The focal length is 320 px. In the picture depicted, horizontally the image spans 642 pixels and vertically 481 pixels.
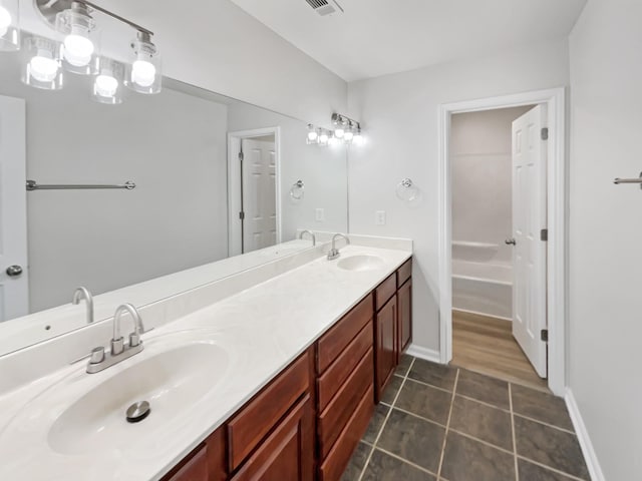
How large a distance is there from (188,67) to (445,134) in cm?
177

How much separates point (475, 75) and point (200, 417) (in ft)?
8.34

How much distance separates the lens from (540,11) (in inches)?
66.4

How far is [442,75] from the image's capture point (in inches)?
92.0

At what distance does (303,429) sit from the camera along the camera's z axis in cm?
114

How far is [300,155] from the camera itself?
225 centimetres

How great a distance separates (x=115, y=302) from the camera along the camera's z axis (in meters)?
1.17

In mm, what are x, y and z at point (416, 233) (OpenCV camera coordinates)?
(753, -51, 2525)

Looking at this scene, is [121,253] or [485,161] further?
[485,161]

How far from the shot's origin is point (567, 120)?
1.95m

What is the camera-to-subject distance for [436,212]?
95.1 inches

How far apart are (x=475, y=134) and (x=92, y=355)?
13.7ft

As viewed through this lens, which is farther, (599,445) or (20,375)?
(599,445)

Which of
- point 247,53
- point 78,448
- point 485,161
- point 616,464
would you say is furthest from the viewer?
point 485,161

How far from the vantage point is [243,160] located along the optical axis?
1.70 meters

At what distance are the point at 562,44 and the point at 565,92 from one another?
0.29 m

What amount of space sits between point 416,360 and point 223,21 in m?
2.58

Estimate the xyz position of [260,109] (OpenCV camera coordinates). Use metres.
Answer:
(-0.34, -0.74, 1.81)

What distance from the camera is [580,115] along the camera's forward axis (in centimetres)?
173

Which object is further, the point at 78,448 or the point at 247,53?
the point at 247,53

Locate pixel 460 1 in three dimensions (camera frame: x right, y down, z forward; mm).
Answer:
(696, -1191, 1600)

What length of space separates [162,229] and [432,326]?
2089 millimetres

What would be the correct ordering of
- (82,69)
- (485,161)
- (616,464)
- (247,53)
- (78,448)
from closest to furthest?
(78,448) < (82,69) < (616,464) < (247,53) < (485,161)
